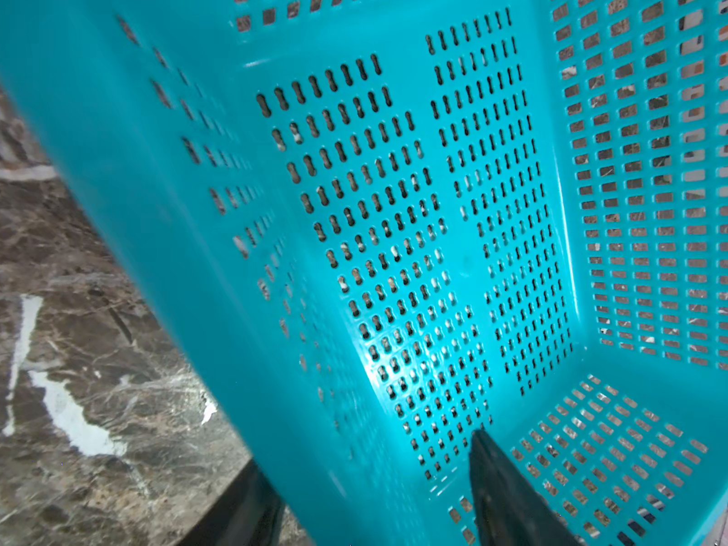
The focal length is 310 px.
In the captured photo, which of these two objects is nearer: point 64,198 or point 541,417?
point 64,198

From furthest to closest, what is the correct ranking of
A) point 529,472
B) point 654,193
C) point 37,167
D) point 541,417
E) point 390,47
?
1. point 541,417
2. point 529,472
3. point 654,193
4. point 390,47
5. point 37,167

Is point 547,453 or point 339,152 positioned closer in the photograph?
point 339,152

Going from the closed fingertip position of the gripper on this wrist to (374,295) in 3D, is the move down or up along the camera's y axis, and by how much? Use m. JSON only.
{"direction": "up", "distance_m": 0.039}

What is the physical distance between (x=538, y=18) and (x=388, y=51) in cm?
10.6

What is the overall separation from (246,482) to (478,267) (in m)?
0.17

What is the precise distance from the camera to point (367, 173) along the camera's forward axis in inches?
6.61

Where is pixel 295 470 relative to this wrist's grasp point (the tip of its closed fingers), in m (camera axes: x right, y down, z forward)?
(-0.017, -0.013, -0.031)

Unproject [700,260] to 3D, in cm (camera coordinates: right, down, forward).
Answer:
(20.8, -0.7, 18.0)

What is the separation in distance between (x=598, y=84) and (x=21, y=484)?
0.35 metres

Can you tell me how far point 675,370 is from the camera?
8.40 inches

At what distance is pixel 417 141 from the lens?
0.577ft

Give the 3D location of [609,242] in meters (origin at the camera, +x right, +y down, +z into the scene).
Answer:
(0.177, -0.021, 0.212)

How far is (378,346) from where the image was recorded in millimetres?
183

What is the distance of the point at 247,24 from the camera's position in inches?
5.22

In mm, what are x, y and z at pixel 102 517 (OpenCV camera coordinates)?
(-123, 108, 150)

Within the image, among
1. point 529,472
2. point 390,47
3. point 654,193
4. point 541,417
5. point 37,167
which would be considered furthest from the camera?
point 541,417

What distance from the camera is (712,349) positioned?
195mm

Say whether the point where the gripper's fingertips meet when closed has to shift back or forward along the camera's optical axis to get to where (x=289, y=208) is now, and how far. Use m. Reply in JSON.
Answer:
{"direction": "forward", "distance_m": 0.060}

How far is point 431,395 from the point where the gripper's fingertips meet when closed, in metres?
0.12

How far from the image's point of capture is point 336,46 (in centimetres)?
15.0

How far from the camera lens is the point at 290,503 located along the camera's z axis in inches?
2.54

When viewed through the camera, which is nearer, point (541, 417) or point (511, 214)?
point (511, 214)

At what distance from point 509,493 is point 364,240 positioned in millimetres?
126

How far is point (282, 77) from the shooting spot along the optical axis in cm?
14.3

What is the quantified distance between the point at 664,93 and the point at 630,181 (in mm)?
47

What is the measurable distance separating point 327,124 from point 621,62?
0.17 m
